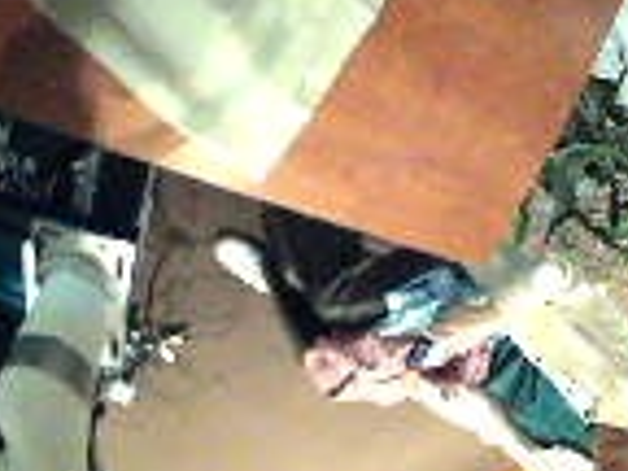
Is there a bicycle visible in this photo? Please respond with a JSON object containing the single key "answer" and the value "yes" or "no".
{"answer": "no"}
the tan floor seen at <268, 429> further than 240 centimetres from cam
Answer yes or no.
No
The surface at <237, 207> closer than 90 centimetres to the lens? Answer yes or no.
No
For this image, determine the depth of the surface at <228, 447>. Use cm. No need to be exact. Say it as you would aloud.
One hundred seventy-three centimetres
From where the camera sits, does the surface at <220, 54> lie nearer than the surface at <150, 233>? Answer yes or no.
Yes
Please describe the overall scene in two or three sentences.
The blurry, tilted view looks down past an orange-brown wooden surface with a pale item lying on it. Below it, a tan floor is visible, with a jumbled pile of pink, blue, green and white fabric-like items towards the right. A pale, cylindrical object with a darker band stands at the lower left.
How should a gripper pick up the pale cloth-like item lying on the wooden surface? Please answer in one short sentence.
Pinch a loose edge or fold gently and lift it slowly.
